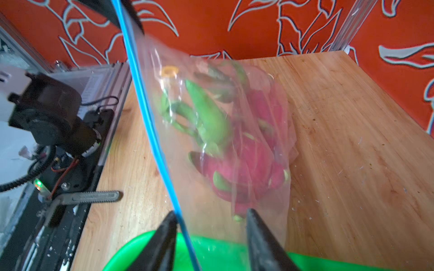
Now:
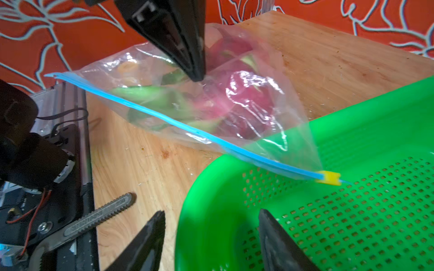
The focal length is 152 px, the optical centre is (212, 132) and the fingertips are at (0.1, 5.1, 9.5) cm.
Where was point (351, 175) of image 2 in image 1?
out of view
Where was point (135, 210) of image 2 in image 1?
[118, 207]
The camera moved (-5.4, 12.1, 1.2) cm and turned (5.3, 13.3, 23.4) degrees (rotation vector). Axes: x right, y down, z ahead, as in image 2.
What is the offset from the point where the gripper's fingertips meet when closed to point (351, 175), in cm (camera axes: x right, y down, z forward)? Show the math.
In image 1: out of view, so can't triangulate
Depth ≈ 20.1 cm
Right of the camera ≈ 18.5 cm
Down from the camera ≈ 5.4 cm
Offset = (right, down, depth) − fingertips = (18.5, 5.4, 20.1) − (0.1, 5.1, 9.5) = (18.4, 0.3, 10.6) cm
Between the fingers? no
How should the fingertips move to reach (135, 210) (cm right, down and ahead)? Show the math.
In image 1: (118, 207)
Lens distortion: small
Corrected for the turn = (118, 207) rotated by (-5.3, -13.3, -23.4) degrees = (106, 289)
Shift in y = 289 − 210 = 79 px
Pixels from centre = 289 − 132 = 157 px
Depth = (focal length × move down − pixels from centre × move ahead) / shift = (152 × 12.1 − 157 × 1.2) / 79 = (1839.2 − 188.4) / 79 = 1650.8 / 79 = 20.9 cm
Right of the camera ≈ -10.5 cm
Down from the camera ≈ 10.0 cm
Offset = (right, down, depth) − fingertips = (-10.5, 10.0, 20.9) − (0.1, 5.1, 9.5) = (-10.6, 4.9, 11.4) cm
Between the fingers? no
